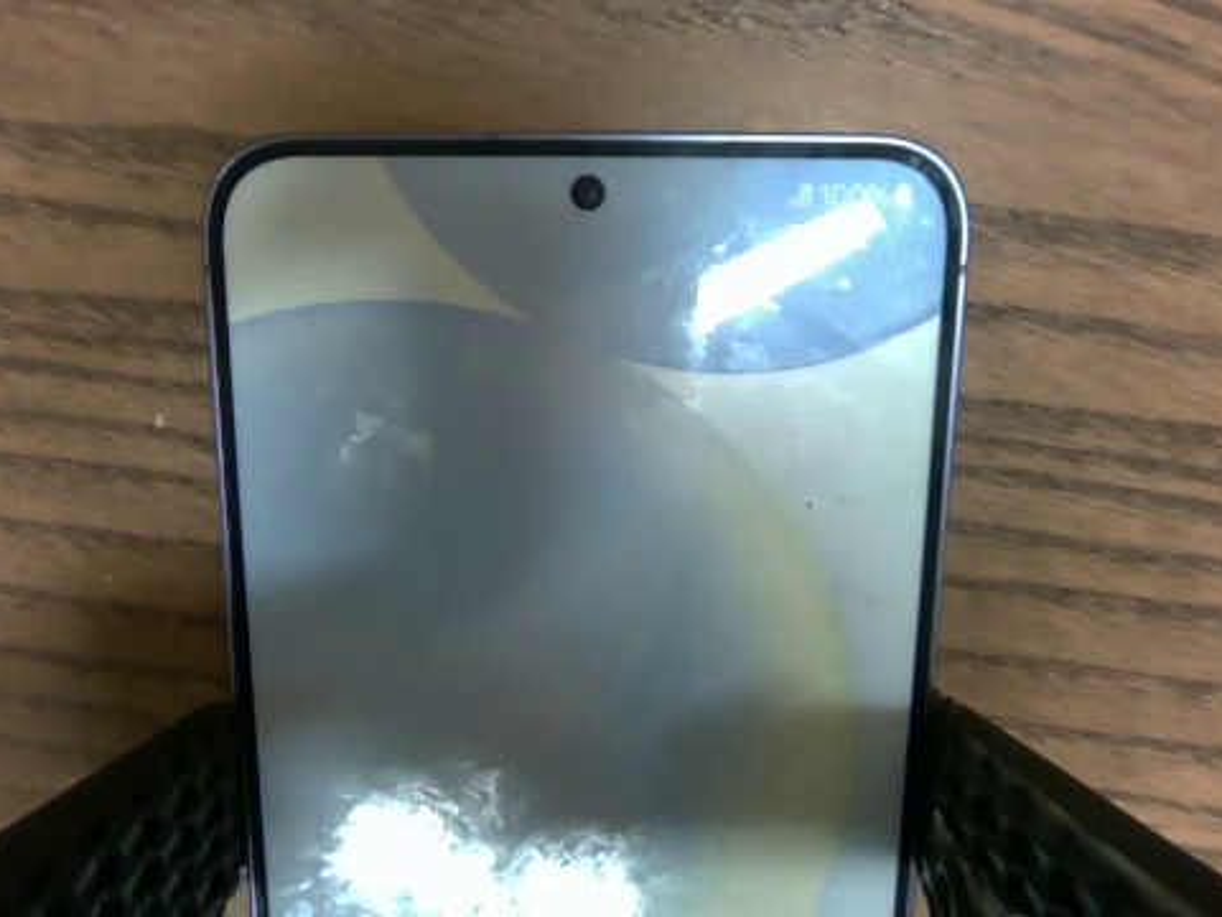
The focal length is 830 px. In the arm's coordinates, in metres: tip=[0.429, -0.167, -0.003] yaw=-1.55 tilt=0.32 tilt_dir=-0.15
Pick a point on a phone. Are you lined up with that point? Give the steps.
Phone: pixel (586, 510)
Spot straight below the gripper: (554, 752)
Gap right in the image ≈ 0.003 m
Gap up in the image ≈ 0.029 m
Image right, in the arm's axes = (cos(yaw), sin(yaw)) = (cos(-1.55), sin(-1.55)) = (0.021, -1.000)
Image up, in the arm's axes = (-sin(yaw), cos(yaw)) = (1.000, 0.021)
Move = gap right * image right + gap up * image up = 0.003 * (0.021, -1.000) + 0.029 * (1.000, 0.021) = (0.029, -0.002) m
New position = tip + move = (0.429, -0.167) + (0.029, -0.002) = (0.458, -0.169) m
Distance to move = sqrt(0.029^2 + (-0.002)^2) = 0.029 m
Lined up (within 0.02 m)? 0.029 >= 0.02, so no
